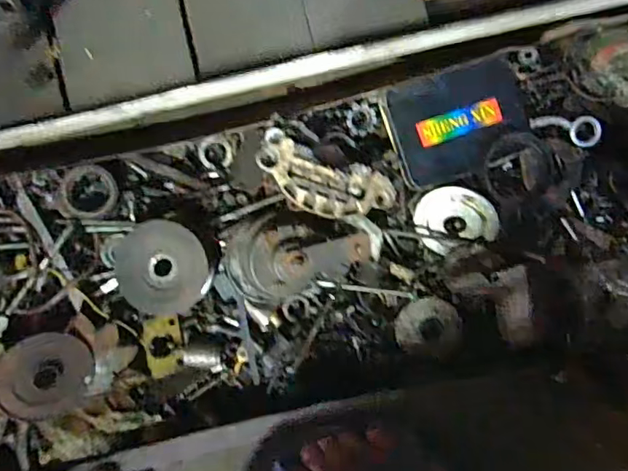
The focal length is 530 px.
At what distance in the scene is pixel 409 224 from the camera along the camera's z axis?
1.608ft

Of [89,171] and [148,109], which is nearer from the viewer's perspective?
[148,109]

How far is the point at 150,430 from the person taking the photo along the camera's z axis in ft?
1.628

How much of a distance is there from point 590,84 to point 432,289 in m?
0.236

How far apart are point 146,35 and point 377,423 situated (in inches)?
15.23

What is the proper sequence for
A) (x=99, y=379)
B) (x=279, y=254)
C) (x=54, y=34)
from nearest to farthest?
(x=54, y=34) < (x=279, y=254) < (x=99, y=379)

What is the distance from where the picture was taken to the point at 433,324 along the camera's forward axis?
19.75 inches

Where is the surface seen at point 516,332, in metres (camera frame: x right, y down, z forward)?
(0.188, 0.087, 0.496)

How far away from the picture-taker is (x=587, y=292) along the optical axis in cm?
49.9

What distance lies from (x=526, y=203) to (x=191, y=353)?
1.119 feet

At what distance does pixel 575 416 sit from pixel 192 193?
0.398 metres

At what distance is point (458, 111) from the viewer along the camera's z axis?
18.14 inches

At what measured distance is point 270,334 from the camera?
0.490m

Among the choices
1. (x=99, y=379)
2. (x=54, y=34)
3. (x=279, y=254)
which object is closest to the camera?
(x=54, y=34)

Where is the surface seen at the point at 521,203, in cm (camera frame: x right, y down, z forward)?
(19.4, -3.1, 48.7)

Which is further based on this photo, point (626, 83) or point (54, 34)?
point (626, 83)

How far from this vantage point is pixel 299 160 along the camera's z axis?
41.8 centimetres

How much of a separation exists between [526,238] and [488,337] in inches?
3.90

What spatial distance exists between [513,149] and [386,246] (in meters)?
0.147

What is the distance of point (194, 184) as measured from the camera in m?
0.475

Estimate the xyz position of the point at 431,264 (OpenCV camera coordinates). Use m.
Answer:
(0.111, 0.025, 0.498)

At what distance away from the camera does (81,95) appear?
0.374 m
